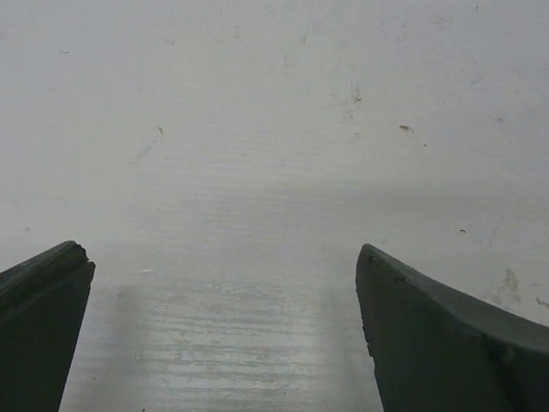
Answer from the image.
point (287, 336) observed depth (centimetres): 17
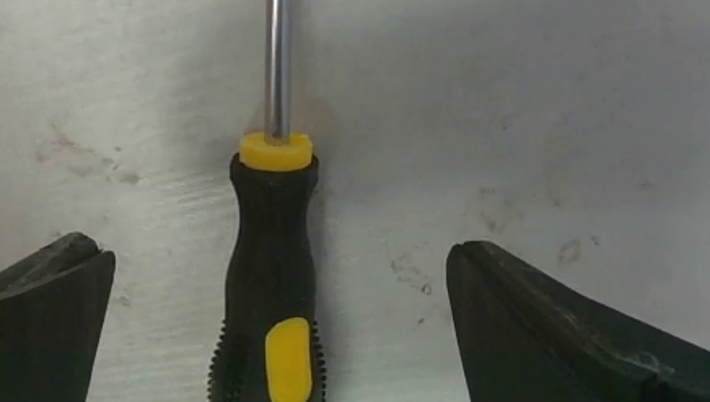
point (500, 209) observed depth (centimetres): 18
